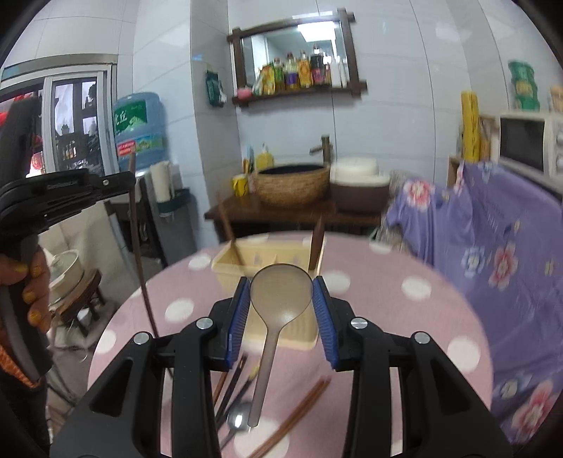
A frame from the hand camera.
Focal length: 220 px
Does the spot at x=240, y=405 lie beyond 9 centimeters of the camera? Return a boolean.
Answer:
True
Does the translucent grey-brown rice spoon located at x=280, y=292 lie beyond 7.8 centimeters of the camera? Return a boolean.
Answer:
True
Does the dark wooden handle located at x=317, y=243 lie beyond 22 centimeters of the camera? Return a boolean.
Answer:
True
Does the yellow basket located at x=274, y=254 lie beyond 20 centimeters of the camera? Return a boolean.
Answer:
True
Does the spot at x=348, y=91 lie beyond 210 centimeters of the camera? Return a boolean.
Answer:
False
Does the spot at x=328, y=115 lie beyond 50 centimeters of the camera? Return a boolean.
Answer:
True
